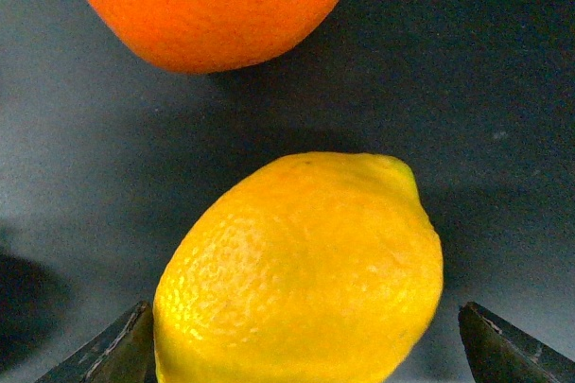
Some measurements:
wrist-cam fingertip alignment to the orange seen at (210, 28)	left 2 centimetres / up 7 centimetres
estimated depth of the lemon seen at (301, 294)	8 centimetres
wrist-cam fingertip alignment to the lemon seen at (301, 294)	left 0 centimetres / up 2 centimetres
